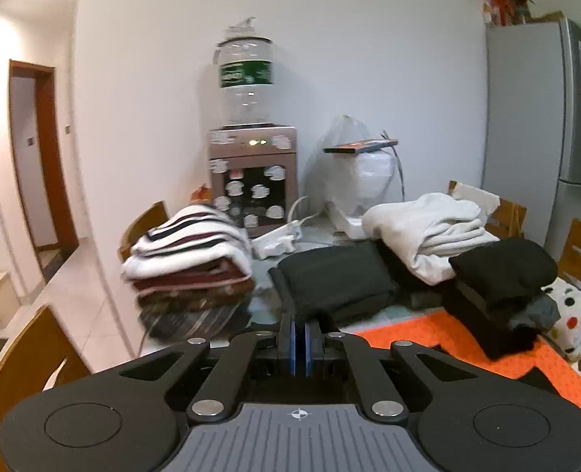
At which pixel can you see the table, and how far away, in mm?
(446,329), 532 mm

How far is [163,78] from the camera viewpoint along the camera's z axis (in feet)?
3.074

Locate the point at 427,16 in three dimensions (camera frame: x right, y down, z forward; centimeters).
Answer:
(60.0, -99.1, 101.3)

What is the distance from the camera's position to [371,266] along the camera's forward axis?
620 millimetres

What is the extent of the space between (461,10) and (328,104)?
0.909 m

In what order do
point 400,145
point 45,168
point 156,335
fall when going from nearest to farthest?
point 156,335
point 400,145
point 45,168

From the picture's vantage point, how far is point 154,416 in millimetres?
53

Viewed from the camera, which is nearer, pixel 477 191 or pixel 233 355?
pixel 233 355

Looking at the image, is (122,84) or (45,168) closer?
(122,84)

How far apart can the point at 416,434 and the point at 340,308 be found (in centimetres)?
51.3

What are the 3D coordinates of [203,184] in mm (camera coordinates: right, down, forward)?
(-327, -195, 1108)

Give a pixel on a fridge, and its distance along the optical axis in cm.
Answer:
[548,125], 89.2 cm

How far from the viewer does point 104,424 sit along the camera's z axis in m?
0.047

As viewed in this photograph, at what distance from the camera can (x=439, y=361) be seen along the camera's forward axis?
7.8 cm

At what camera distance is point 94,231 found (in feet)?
3.539

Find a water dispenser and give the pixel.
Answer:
(252, 178)

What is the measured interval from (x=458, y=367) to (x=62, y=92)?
12.147 ft

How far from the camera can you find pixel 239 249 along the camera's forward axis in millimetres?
503

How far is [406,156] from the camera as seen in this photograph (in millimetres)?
1239

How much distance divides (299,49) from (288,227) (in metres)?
0.677
